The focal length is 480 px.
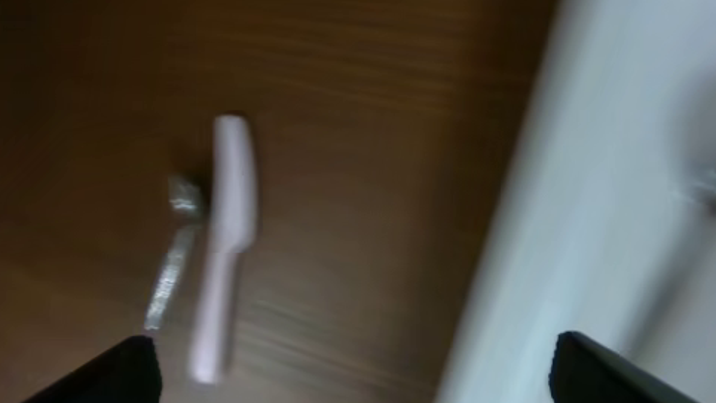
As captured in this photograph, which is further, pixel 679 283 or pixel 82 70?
pixel 82 70

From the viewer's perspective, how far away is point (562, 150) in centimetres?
19.9

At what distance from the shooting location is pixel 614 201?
0.194 meters

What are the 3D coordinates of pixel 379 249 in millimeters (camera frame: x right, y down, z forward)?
(11, 24, 245)

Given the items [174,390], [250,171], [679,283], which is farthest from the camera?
[174,390]

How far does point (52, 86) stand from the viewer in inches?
12.93

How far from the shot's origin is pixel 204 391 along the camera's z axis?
12.70 inches

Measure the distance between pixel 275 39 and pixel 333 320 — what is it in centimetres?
15.3

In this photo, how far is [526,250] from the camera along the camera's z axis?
0.700 feet

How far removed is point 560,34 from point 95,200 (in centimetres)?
30.5

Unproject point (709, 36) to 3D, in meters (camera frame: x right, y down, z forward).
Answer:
(0.126, -0.059, 0.169)

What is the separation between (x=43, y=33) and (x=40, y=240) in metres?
0.154

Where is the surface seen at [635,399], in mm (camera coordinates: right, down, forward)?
(39, 28, 69)

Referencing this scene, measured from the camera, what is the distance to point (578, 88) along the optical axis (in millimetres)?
192

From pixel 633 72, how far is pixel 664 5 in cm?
2.5

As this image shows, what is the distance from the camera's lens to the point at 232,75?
26.2 cm

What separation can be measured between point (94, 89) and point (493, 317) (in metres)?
0.281

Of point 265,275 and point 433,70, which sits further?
point 265,275

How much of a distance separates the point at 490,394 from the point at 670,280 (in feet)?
0.319

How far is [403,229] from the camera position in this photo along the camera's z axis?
237mm

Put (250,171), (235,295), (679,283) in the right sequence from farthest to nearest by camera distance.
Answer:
1. (235,295)
2. (250,171)
3. (679,283)

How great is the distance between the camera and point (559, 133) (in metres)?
0.198
